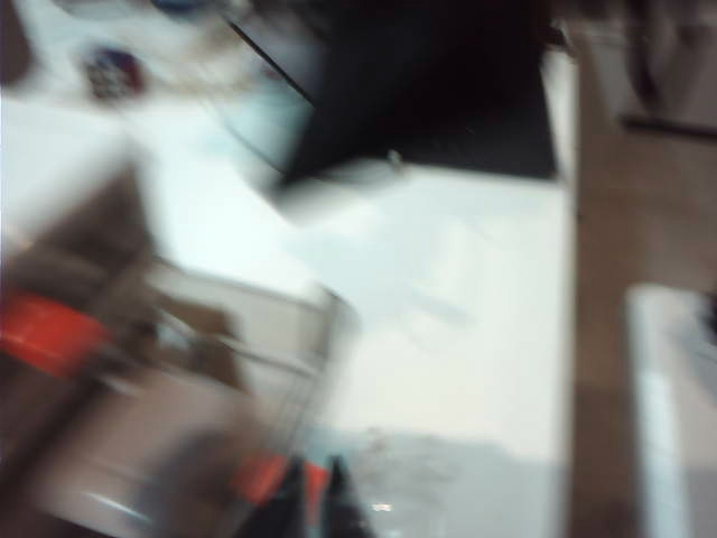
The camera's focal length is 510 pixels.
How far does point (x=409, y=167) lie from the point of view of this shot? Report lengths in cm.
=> Point (x=409, y=167) sits about 58.6 cm away.
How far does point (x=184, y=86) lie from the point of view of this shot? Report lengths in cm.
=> Point (x=184, y=86) sits about 69.1 cm away.
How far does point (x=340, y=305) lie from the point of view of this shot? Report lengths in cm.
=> Point (x=340, y=305) sits about 42.8 cm away.
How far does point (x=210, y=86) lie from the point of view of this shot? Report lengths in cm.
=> Point (x=210, y=86) sits about 69.2 cm away.
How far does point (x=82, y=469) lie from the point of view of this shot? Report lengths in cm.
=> Point (x=82, y=469) sits about 19.9 cm away.
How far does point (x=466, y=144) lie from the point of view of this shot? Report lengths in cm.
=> Point (x=466, y=144) sits about 61.0 cm away.
